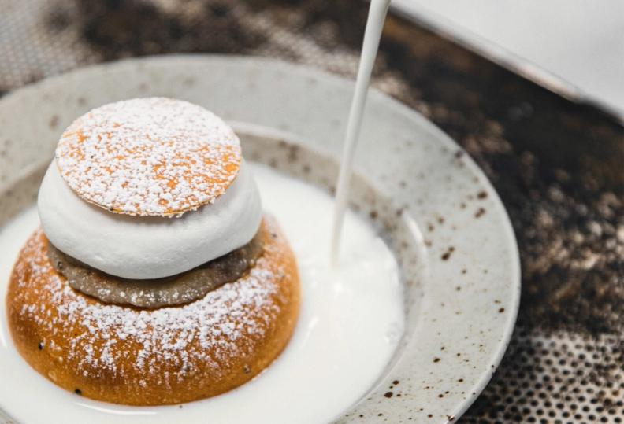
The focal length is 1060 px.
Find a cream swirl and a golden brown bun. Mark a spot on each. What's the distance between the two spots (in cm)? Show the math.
Cream swirl: pixel (147, 232), depth ~ 33.6 cm
Golden brown bun: pixel (153, 336), depth ~ 34.6 cm
Gap in the image plane ~ 3.4 cm
Depth gap = 34.6 - 33.6 = 1.0 cm
Distance = sqrt(gap in the image plane**2 + depth gap**2) = sqrt(3.4**2 + 1.0**2) = 3.5 cm
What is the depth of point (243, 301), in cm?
36.0
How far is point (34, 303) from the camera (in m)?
0.36
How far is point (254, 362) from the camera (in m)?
0.36
